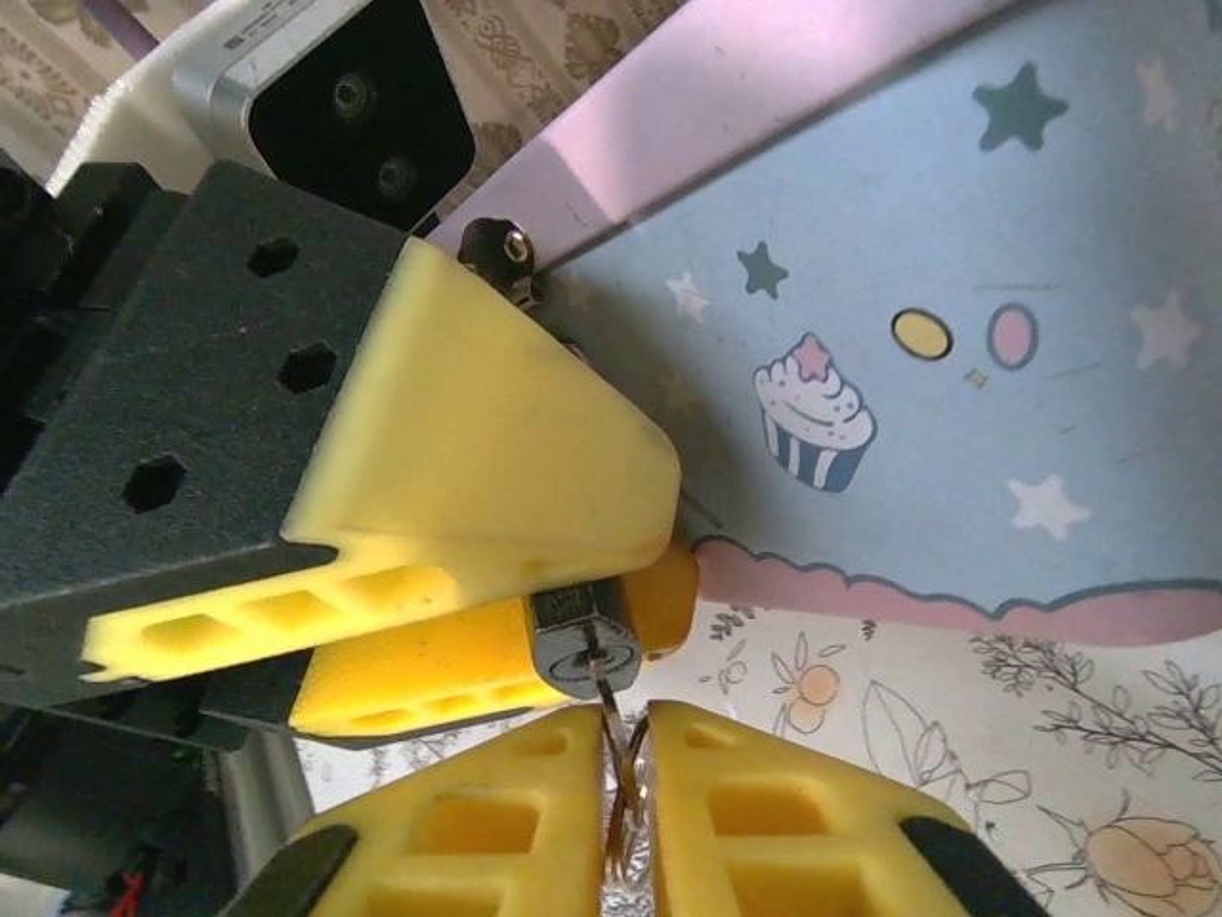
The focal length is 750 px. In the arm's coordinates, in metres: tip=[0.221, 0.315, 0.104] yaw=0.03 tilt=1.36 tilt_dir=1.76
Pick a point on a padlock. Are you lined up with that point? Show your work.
Padlock: at (579, 646)
Going straight down, the gripper lands at: (625, 742)
Gap right in the image ~ 0.004 m
Gap up in the image ~ 0.004 m
Image right, in the arm's axes = (cos(yaw), sin(yaw)) = (cos(0.03), sin(0.03)) = (1.000, 0.030)
Image up, in the arm's axes = (-sin(yaw), cos(yaw)) = (-0.030, 1.000)
Move = gap right * image right + gap up * image up = 0.004 * (1.000, 0.030) + 0.004 * (-0.030, 1.000) = (0.004, 0.004) m
New position = tip + move = (0.221, 0.315) + (0.004, 0.004) = (0.225, 0.319) m
Length of the move = sqrt(0.004**2 + 0.004**2) = 0.006 m
Lined up (within 0.02 m)? 0.006 < 0.02, so yes
